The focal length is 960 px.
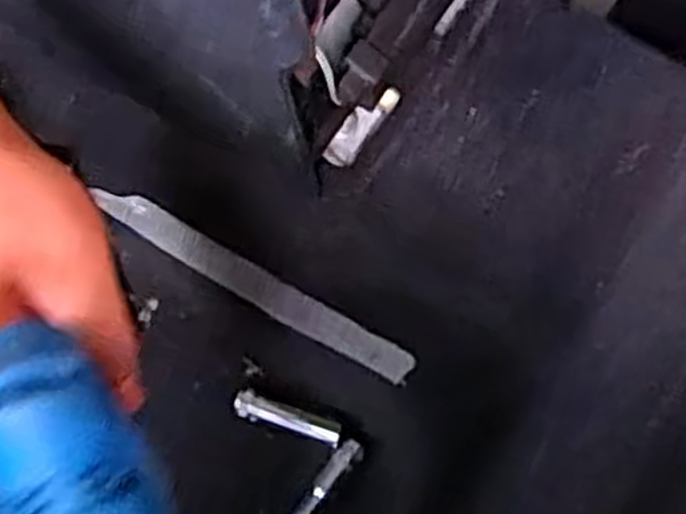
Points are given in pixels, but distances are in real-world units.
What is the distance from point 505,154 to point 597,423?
0.16m

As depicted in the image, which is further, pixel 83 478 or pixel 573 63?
pixel 573 63

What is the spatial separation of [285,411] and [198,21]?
0.808 feet

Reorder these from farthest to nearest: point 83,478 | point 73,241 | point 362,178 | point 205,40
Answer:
point 362,178 → point 205,40 → point 73,241 → point 83,478

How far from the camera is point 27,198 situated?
0.34m

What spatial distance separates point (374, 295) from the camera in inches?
19.70

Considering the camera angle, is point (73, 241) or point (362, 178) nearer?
point (73, 241)

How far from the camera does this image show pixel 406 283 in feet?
1.60

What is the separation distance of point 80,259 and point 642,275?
26.6 cm

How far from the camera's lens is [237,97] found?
44.3cm

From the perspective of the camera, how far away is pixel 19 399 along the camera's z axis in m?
0.27

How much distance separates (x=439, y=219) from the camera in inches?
19.25

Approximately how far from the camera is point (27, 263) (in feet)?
1.07

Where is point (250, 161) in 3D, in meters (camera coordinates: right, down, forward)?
(-0.048, -0.049, 0.492)

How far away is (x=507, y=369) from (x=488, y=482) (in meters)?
0.06

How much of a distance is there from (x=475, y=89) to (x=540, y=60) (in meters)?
0.04

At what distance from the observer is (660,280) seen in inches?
17.51

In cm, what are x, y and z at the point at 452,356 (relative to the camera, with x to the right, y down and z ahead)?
(5.6, 5.1, 50.0)

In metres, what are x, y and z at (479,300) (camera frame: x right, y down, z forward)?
(0.067, 0.022, 0.481)

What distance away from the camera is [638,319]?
43.5cm

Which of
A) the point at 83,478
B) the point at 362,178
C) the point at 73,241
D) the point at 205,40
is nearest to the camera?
the point at 83,478

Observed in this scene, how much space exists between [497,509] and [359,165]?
18.1cm
